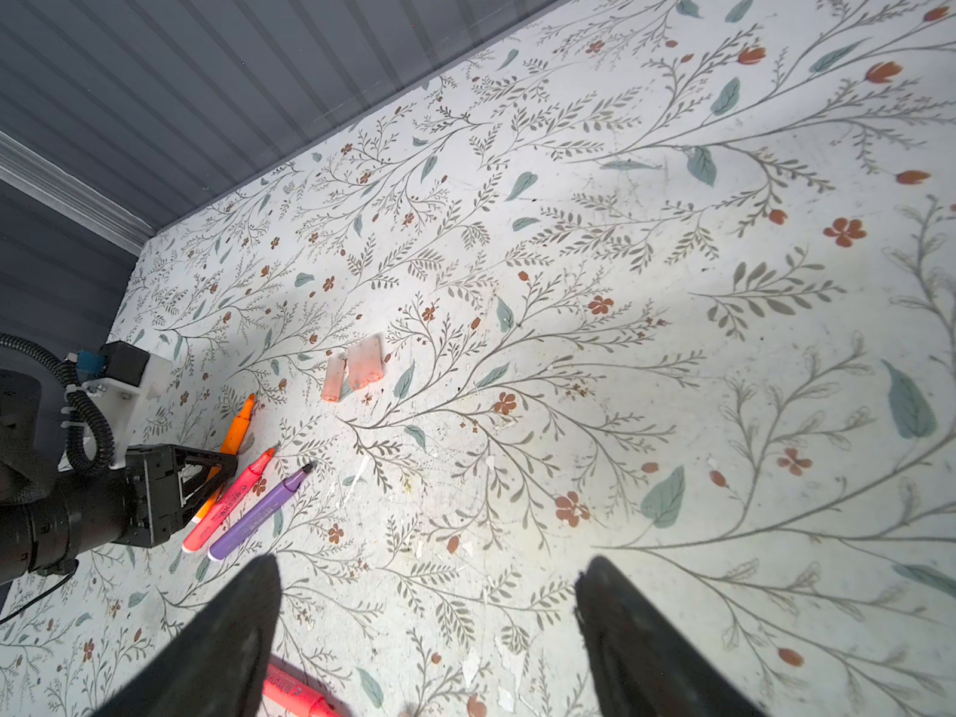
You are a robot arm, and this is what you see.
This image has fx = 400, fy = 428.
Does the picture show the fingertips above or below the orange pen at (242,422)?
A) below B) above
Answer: A)
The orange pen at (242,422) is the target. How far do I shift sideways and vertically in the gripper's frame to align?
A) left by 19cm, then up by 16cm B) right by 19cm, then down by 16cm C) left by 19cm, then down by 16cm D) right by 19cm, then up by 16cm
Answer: C)
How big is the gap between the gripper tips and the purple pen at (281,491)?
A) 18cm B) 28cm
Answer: B)
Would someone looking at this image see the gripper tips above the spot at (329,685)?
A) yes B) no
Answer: A)
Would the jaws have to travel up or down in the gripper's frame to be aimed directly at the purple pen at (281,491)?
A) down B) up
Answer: A)
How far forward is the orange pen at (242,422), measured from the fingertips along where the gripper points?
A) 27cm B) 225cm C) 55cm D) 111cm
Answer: A)
